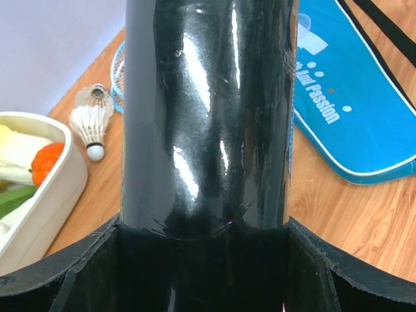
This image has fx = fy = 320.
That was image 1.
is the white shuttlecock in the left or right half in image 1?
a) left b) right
a
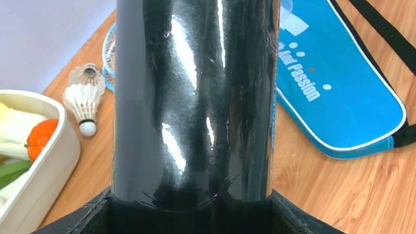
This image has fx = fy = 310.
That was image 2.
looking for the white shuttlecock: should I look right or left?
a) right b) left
b
